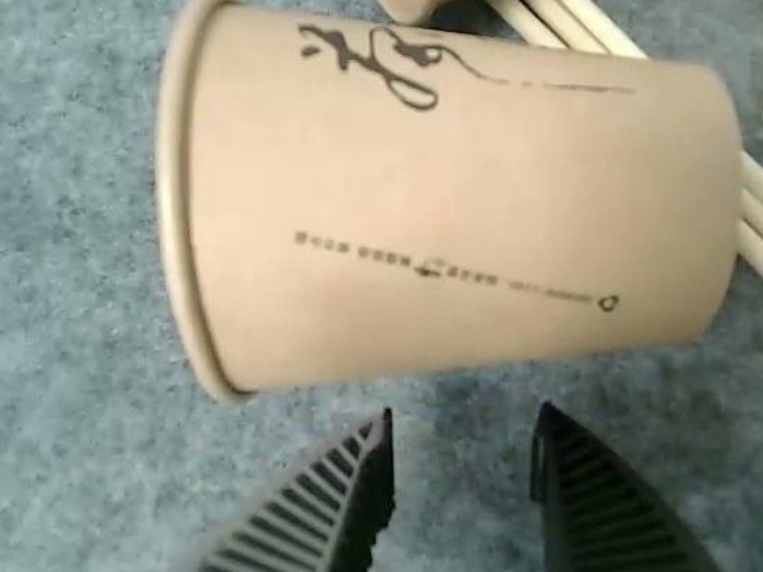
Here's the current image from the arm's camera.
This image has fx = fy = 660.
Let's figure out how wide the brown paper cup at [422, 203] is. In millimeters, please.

Somewhere near 52 mm.

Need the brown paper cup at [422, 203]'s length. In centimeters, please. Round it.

Probably 8 cm.

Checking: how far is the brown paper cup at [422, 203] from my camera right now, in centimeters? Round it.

The camera is 9 cm from the brown paper cup at [422, 203].

